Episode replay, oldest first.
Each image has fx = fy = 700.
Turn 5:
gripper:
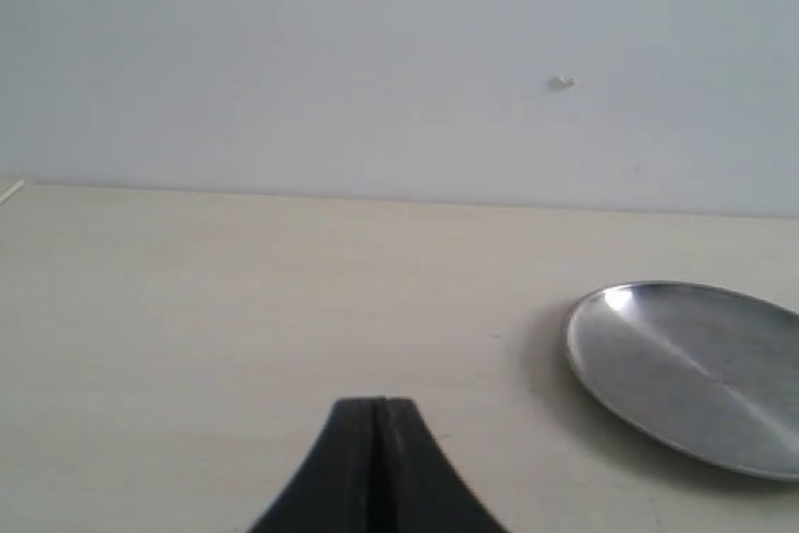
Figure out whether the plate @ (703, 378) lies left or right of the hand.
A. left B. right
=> B
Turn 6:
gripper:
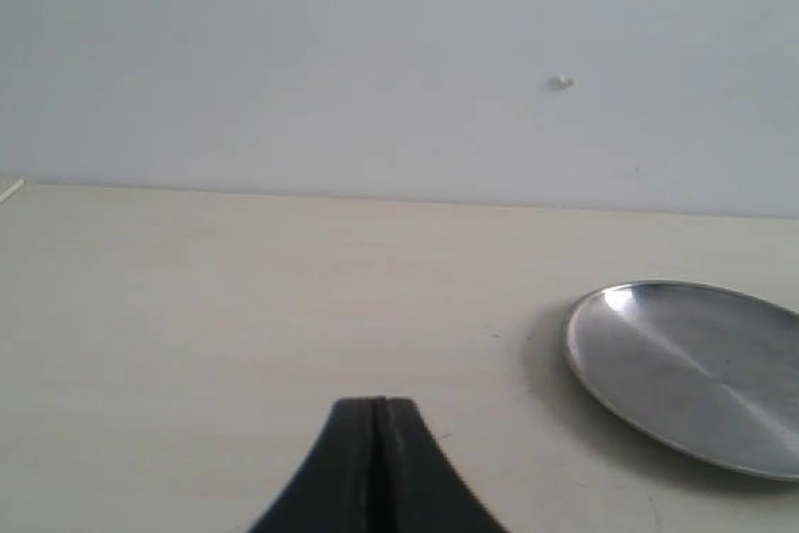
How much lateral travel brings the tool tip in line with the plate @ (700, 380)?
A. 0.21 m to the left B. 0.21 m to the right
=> B
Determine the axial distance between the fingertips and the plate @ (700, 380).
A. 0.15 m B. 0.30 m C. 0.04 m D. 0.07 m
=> B
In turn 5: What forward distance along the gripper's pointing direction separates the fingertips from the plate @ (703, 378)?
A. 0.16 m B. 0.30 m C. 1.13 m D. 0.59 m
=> B
